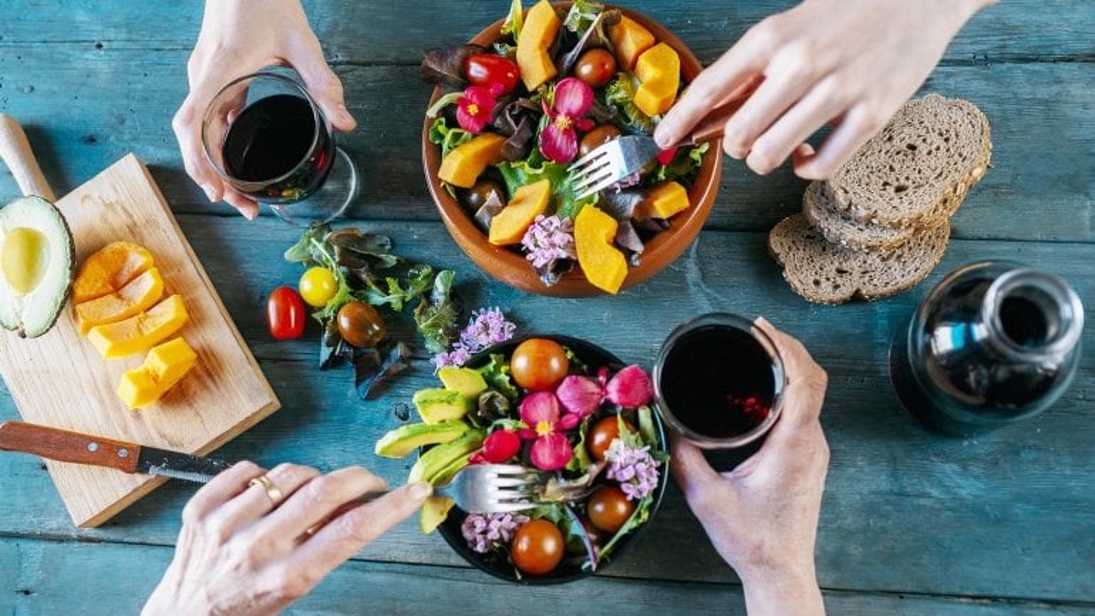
* **the silver fork at pixel column 639, row 152 depth (from camera) (mm):** 762
* **measured depth of the wine glass at pixel column 278, row 148 (mm):** 843
* **the dark glass bottle-the bread slice at pixel column 851, row 265 closer to camera:** dark glass bottle
